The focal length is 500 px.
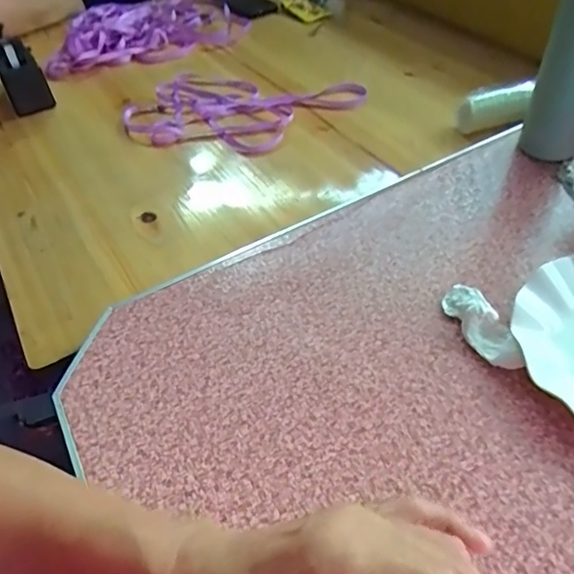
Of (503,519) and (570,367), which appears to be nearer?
(503,519)

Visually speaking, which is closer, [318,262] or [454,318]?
[454,318]

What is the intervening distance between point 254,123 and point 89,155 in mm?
231

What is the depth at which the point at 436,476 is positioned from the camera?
13.68 inches

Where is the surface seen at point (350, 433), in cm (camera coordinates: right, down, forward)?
(4.7, 10.9, 37.3)

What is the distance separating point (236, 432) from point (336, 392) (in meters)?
0.08

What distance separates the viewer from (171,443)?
376 millimetres

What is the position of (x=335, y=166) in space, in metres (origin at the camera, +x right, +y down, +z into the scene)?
(0.067, -0.166, 0.688)

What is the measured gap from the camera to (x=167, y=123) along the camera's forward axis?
0.72m

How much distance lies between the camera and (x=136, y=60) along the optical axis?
2.862 feet

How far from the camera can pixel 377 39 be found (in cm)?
95.8

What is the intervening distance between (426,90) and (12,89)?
2.150 feet

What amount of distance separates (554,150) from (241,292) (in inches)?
15.21

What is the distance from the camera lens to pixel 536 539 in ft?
1.04

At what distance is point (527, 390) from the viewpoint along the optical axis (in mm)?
386

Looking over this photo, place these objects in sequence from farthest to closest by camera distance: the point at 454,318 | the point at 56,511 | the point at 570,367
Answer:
the point at 454,318
the point at 570,367
the point at 56,511

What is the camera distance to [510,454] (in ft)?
1.16

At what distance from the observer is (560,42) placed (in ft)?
1.61

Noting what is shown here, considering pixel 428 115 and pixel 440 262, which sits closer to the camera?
pixel 440 262

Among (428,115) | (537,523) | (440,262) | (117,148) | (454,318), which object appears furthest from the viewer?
(428,115)

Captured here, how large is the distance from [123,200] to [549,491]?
523 mm

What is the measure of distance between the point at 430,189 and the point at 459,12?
1.893ft

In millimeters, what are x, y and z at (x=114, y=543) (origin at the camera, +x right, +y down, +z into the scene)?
(-87, 130, 253)
